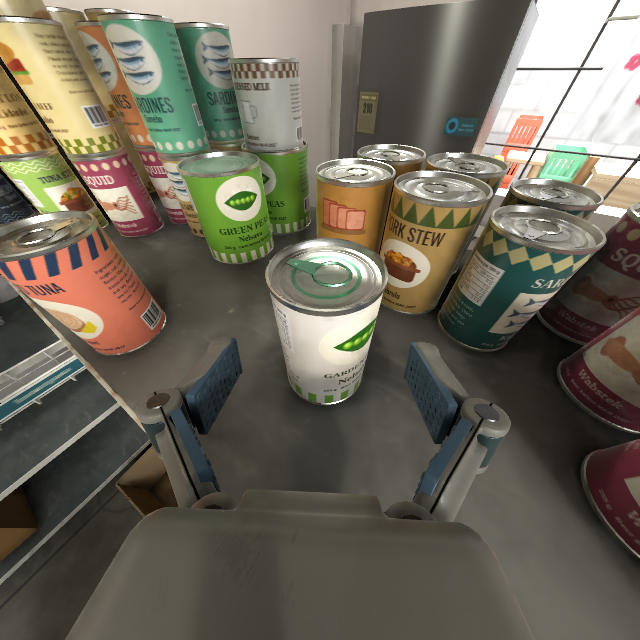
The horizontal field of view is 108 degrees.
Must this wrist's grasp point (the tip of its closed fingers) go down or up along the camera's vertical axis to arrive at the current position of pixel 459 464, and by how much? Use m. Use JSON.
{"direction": "down", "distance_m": 0.022}

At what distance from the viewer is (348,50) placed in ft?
4.509

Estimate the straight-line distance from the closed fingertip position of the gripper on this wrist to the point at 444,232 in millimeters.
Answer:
109

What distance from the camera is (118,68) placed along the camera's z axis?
0.695 ft

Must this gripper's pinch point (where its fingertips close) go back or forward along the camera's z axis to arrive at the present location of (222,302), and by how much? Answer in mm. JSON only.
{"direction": "forward", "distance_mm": 80}

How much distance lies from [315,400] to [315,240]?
9.5 centimetres

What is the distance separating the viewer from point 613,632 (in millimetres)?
89

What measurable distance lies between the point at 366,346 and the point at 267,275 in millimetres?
60

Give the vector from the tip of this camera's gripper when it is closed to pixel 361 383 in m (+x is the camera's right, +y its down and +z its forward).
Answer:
(0.027, 0.022, 0.025)

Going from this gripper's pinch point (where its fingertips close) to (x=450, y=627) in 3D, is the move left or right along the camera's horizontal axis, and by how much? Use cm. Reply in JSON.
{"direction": "right", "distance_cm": 1.8}

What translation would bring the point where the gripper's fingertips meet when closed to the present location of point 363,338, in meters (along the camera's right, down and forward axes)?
(0.019, -0.013, -0.027)

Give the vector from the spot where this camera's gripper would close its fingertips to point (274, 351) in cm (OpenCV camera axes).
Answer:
(-3.6, 0.3, 4.3)

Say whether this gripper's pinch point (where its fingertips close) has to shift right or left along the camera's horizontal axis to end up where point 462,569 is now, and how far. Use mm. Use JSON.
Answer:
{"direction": "right", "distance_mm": 23}

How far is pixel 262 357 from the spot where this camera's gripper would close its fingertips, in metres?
0.060

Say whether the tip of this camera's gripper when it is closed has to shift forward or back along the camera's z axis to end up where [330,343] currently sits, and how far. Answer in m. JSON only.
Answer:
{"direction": "back", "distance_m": 0.035}

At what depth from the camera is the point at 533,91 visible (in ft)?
7.773

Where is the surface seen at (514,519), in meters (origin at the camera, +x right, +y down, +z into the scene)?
(0.093, 0.096, 0.111)

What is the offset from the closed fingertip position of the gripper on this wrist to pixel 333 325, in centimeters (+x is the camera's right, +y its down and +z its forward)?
(0.4, -1.9, -4.3)

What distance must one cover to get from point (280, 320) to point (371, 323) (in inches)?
1.62

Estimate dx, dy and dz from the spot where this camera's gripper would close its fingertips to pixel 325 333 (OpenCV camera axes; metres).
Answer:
(0.001, -0.016, -0.040)
